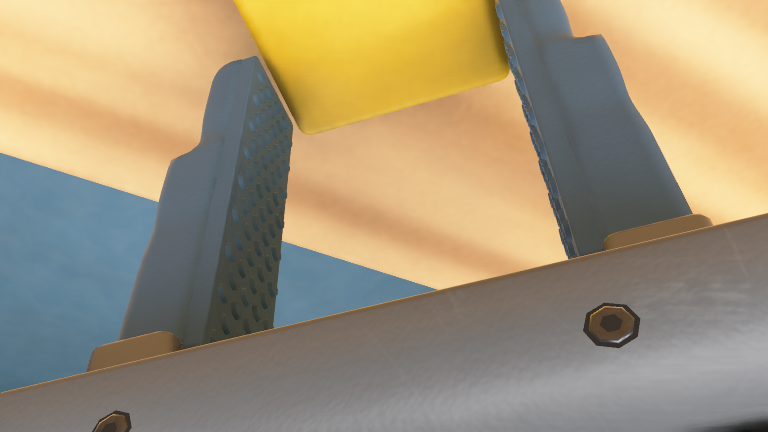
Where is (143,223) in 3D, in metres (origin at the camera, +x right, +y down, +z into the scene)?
(-0.418, 0.013, 1.233)

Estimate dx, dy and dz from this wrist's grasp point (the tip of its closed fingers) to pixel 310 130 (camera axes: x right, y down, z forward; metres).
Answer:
(-0.017, 0.014, 0.011)

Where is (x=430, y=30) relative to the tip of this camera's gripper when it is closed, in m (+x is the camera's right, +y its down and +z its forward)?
(0.009, -0.004, -0.006)

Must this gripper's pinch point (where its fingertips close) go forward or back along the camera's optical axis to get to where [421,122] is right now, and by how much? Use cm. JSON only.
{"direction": "forward", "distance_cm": 4.0}

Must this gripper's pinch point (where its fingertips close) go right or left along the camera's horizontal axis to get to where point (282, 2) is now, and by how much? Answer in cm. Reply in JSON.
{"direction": "left", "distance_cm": 2.0}

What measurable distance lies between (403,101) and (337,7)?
0.087 feet

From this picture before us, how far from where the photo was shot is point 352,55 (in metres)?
0.149

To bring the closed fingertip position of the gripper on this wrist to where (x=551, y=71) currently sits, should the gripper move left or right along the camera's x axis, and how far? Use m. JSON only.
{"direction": "right", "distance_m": 0.026}

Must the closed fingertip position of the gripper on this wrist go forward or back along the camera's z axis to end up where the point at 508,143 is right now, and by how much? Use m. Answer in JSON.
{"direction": "forward", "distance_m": 0.046}

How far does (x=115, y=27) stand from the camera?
0.554 feet

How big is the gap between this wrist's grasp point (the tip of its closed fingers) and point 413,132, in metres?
0.044

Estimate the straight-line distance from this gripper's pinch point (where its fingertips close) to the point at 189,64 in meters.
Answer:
0.055

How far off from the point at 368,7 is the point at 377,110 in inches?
0.98

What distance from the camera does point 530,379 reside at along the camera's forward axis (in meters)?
0.061

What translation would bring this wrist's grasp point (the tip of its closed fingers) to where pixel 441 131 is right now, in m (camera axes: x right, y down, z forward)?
(0.015, 0.011, 0.042)

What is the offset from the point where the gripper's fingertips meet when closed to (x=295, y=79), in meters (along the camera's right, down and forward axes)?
(-0.019, 0.004, 0.001)

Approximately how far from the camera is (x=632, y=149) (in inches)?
3.70

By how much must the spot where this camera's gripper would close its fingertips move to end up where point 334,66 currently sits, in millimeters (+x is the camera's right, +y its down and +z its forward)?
(-11, 2, 0)

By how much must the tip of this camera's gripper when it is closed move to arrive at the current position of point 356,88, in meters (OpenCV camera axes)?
(-0.006, 0.006, 0.003)

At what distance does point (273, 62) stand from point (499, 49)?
4.8 centimetres
